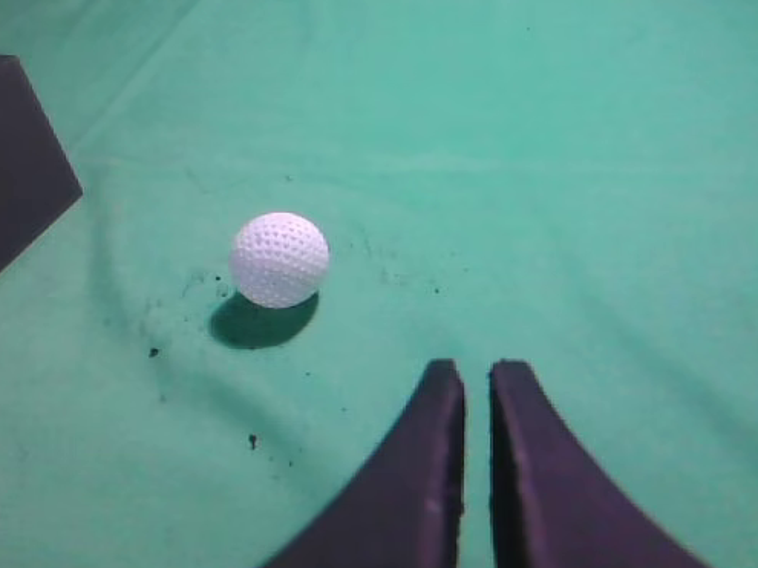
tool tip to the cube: 31.6 centimeters
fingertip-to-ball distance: 19.0 centimeters
